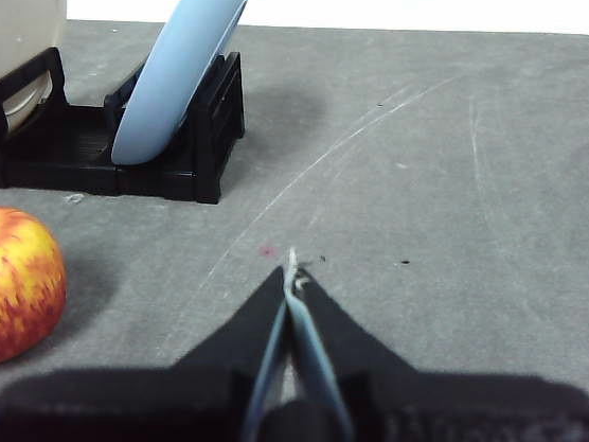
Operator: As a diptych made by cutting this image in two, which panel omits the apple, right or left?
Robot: Right
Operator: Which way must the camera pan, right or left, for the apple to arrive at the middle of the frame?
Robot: Left
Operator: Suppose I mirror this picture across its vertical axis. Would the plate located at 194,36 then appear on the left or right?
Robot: Right
